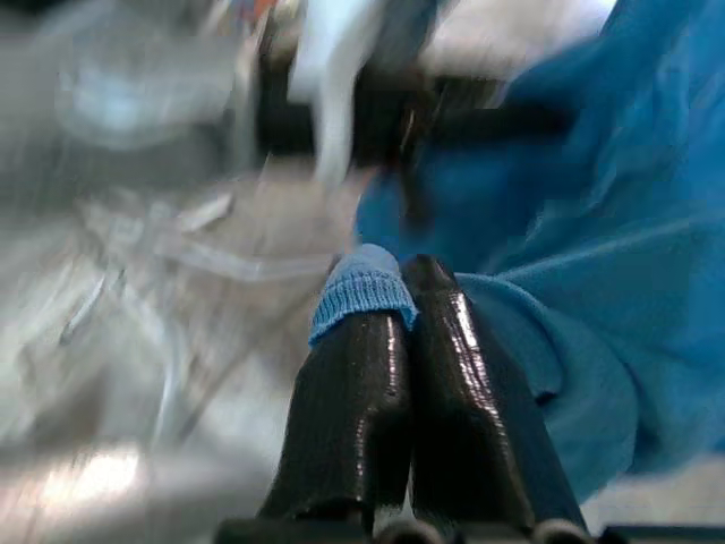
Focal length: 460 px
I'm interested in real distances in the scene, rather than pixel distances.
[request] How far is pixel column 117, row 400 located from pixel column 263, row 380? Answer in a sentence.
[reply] I get 13.1 inches.
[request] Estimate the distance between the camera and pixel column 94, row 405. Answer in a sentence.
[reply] I'd estimate 38.5 inches.
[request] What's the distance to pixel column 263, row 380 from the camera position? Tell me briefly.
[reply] Approximately 36.3 inches.
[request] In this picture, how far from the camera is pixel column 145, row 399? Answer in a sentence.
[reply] Its depth is about 37.8 inches.
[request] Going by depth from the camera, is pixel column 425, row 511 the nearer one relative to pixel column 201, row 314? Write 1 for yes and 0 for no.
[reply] 1
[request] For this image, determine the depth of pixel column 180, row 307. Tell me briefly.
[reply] About 42.7 inches from the camera.
